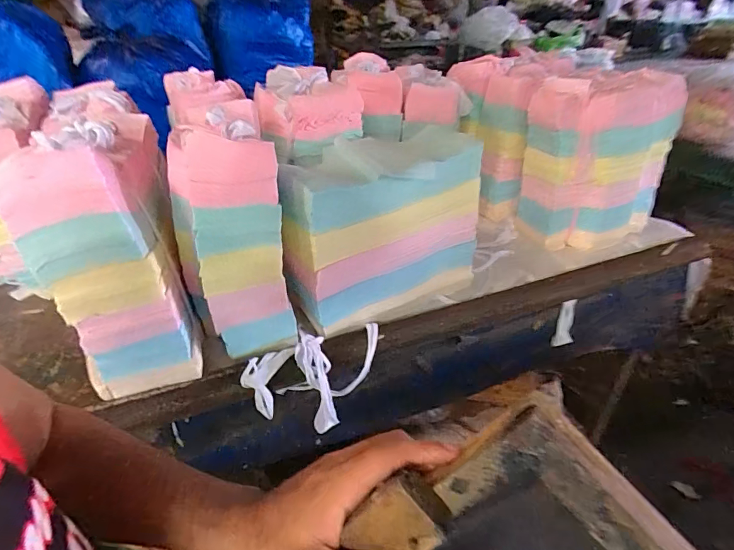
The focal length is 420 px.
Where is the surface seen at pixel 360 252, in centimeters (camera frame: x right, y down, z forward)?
(-1.0, -3.4, 63.3)

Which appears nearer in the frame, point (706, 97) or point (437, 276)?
point (437, 276)

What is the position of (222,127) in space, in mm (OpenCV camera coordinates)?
(-202, -207, 586)

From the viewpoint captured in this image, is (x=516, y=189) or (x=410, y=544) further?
(x=516, y=189)

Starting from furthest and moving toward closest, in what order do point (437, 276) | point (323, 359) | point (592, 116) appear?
point (592, 116) → point (437, 276) → point (323, 359)

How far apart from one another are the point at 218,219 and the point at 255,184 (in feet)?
0.221

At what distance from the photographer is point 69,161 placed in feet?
1.533

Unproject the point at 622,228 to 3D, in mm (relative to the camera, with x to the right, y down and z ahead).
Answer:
(578, -106, 945)

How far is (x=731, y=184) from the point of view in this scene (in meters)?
1.783

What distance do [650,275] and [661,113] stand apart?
348 millimetres

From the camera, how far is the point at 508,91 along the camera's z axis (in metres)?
1.023

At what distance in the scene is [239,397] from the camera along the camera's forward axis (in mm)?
650

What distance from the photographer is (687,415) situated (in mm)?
1960

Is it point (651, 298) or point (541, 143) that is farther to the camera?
point (651, 298)

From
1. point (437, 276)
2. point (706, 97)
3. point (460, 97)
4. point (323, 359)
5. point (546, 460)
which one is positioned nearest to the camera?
point (546, 460)

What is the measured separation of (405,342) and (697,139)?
6.007 ft

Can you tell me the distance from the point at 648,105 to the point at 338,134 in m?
0.650

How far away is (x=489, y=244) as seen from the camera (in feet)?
3.146

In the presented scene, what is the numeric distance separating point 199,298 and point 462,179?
46.8 centimetres

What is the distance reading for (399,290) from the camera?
72.4cm

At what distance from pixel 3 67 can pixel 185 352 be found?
1.117 metres

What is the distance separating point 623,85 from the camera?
2.665 feet

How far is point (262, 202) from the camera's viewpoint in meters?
0.538
